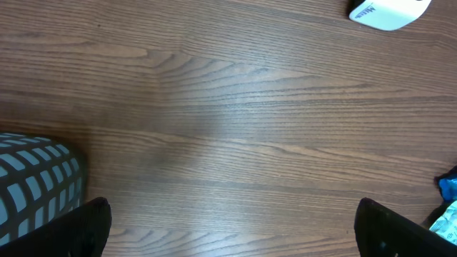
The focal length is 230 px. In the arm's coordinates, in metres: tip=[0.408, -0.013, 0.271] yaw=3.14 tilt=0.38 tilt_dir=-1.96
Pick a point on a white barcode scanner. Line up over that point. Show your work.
White barcode scanner: pixel (384, 14)
Where the gripper would land: (203, 132)
Gap right in the image ≈ 0.266 m
Gap up in the image ≈ 0.179 m
Image right, in the arm's axes = (cos(yaw), sin(yaw)) = (cos(3.14), sin(3.14)) = (-1.000, 0.002)
Image up, in the arm's axes = (-sin(yaw), cos(yaw)) = (-0.002, -1.000)
Move = gap right · image right + gap up · image up = 0.266 · (-1.000, 0.002) + 0.179 · (-0.002, -1.000) = (-0.266, -0.178) m
New position = tip + move = (0.408, -0.013) + (-0.266, -0.178) = (0.142, -0.191) m
Distance to move = √((-0.266)² + (-0.178)²) = 0.320 m
Already lined up (within 0.02 m)? 0.320 ≥ 0.02, so no
